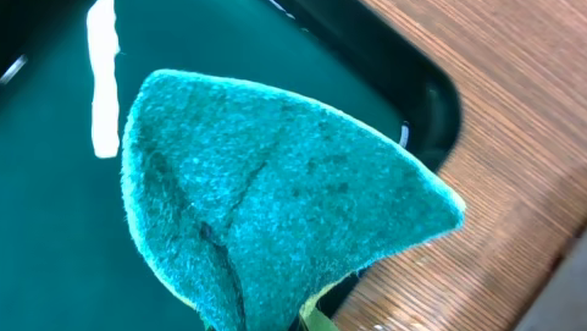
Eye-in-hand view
Give the depth of the spot at pixel (261, 215) relative to the camera.
Options: 79 millimeters | 40 millimeters
=> 79 millimeters
Is the spot at pixel (515, 50) farther from the camera than the spot at pixel (266, 159)?
Options: Yes | No
=> Yes
Measure the spot at pixel (515, 50) to the spot at pixel (261, 215), straight line.
Options: 217 millimeters | 380 millimeters
=> 217 millimeters
Which one's nearer, the spot at pixel (272, 227) or the spot at pixel (53, 194)?
Options: the spot at pixel (272, 227) | the spot at pixel (53, 194)
=> the spot at pixel (272, 227)
For this image, determine the depth of the spot at pixel (114, 249).
Options: 177 millimeters | 107 millimeters
=> 177 millimeters
What's the range from the camera to the spot at pixel (521, 103)?
Options: 159 millimeters | 502 millimeters | 233 millimeters | 342 millimeters
=> 233 millimeters
Taking depth into account, what's the distance between the spot at pixel (53, 194) and the spot at pixel (114, 249)?
Options: 136 millimeters | 20 millimeters | 72 millimeters | 38 millimeters
=> 38 millimeters
need distance the spot at pixel (521, 103) to the spot at pixel (266, 159)
Options: 114 millimeters | 205 millimeters
=> 205 millimeters
